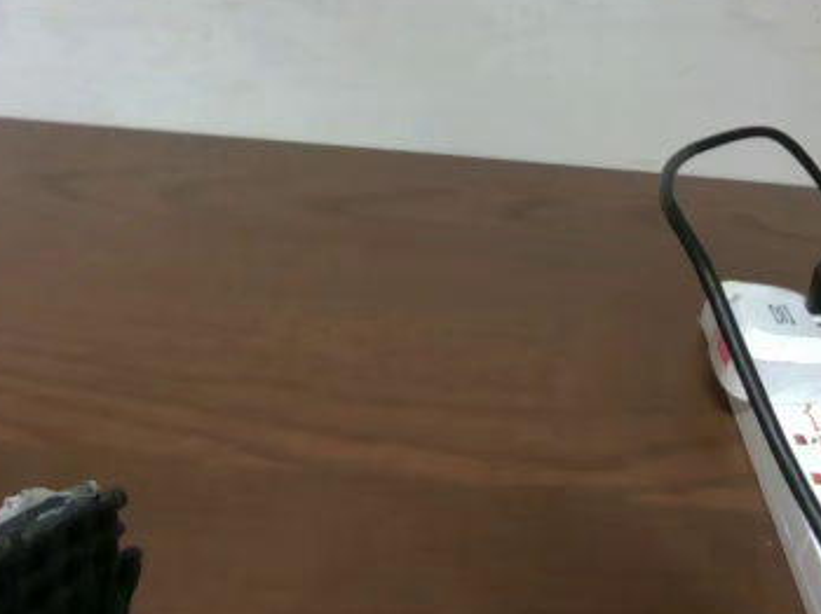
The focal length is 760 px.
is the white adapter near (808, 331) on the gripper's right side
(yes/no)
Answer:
Yes.
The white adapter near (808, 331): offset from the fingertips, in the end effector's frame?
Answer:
6.1 inches to the right, 4.2 inches down, 9.8 inches forward.
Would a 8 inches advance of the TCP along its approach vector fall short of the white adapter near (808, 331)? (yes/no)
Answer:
Yes.
